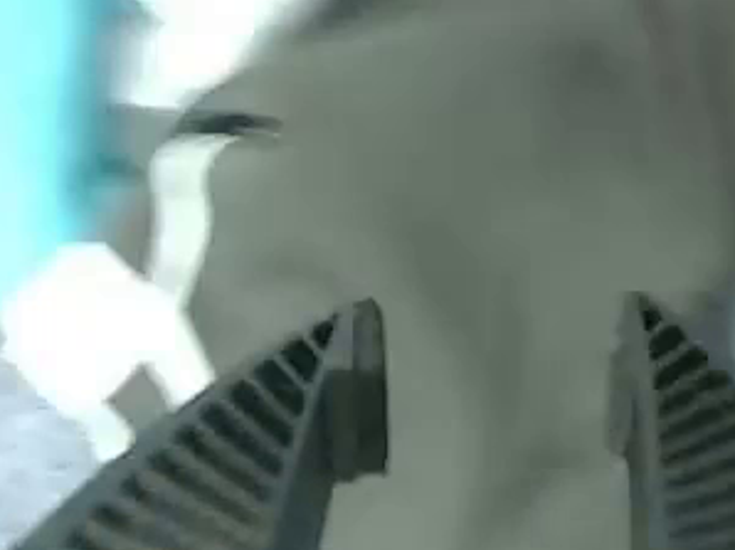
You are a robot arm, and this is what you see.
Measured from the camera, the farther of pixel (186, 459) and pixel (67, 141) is pixel (67, 141).
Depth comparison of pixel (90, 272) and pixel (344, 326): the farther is pixel (90, 272).
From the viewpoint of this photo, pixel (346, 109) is 6.5 in away.
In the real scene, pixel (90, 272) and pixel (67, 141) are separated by 1.7 in, point to point.
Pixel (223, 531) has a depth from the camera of 3.8 in.
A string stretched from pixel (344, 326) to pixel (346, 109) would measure 2.0 in.
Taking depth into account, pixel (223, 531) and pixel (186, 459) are 0.4 in apart.
